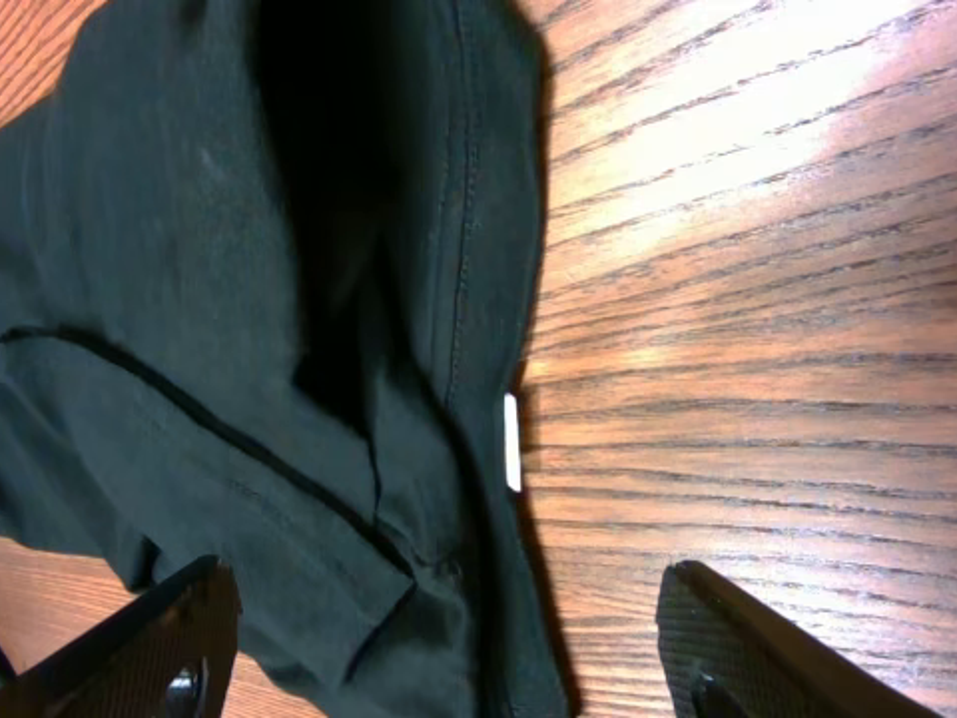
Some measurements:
Q1. What's the approach distance from the fingertips to the black garment at 198,288? Roughly is fine.
A1. Roughly 3 inches.

Q2. How far does the hand have to reach forward to get level with the small white tag at 513,407? Roughly is fine.
A2. Roughly 3 inches.

Q3. In order to align with the small white tag at 513,407, should the arm translate left or right?
A3. Right.

Q4. left or right of the jaws: the black garment at 198,288
A4. Left.

